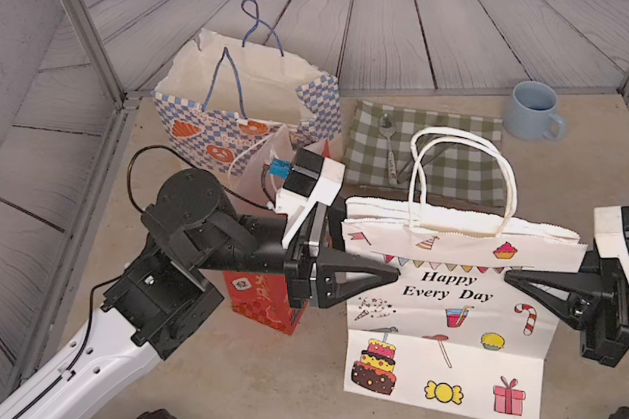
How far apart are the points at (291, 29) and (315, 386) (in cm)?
69.0
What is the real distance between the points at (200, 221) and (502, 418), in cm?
38.3
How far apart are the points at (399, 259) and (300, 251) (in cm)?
9.5
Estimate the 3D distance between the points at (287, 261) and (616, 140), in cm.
93.1
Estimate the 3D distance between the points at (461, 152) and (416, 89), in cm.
22.0
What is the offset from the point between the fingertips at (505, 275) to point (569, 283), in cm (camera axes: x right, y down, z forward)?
4.3, -0.3, -3.8
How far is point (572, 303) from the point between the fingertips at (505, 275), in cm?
6.1
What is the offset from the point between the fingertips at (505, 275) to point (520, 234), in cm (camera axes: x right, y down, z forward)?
-0.1, -4.6, -4.4
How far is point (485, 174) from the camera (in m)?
1.084
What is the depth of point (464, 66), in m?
1.223
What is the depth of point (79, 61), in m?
1.130
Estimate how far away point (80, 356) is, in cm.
45.4
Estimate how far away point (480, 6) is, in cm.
110.9
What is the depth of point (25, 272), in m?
0.920
